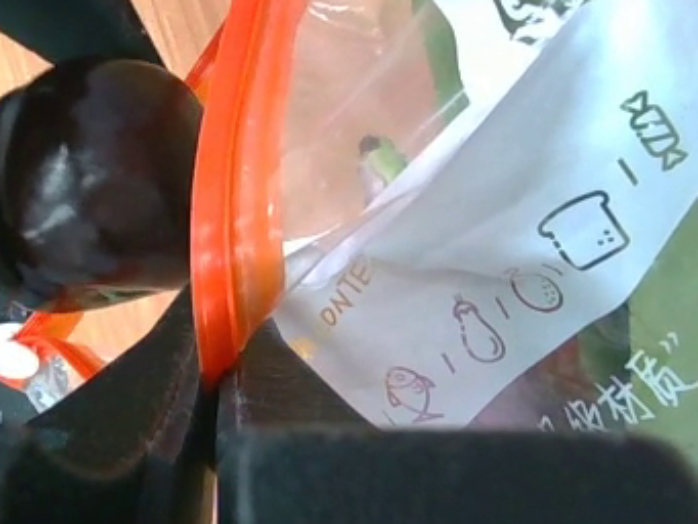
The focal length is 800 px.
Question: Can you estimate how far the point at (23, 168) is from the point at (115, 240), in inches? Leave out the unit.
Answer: 1.0

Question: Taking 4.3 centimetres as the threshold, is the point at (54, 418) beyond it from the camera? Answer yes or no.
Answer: yes

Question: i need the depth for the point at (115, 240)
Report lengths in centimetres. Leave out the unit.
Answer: 16.2

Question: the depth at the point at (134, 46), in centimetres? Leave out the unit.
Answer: 18.9

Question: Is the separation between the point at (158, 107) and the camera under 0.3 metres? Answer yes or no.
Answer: yes

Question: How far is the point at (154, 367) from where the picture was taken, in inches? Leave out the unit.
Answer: 3.8

